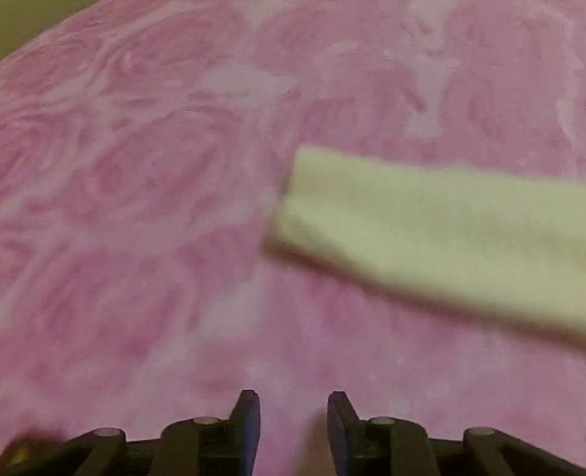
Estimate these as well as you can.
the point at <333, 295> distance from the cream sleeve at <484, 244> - 7.2 centimetres
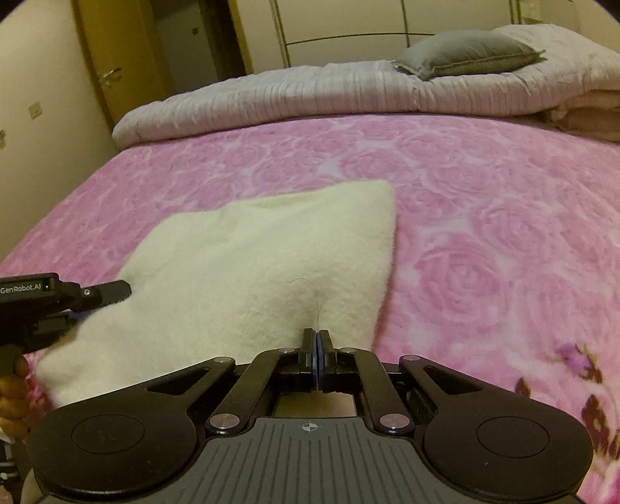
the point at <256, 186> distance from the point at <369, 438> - 41.9 centimetres
